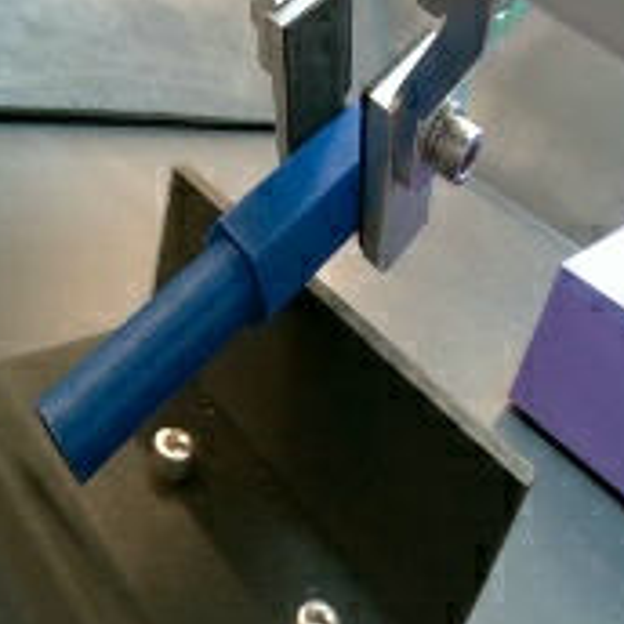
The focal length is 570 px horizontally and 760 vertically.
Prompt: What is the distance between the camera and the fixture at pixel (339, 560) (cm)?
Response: approx. 14.4 cm

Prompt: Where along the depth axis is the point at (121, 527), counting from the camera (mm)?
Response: approx. 129 mm

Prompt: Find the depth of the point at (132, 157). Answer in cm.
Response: approx. 30.2 cm

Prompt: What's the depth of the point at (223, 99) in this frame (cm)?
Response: approx. 38.6 cm

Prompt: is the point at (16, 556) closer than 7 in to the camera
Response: yes

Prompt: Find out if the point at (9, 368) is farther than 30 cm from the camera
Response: no

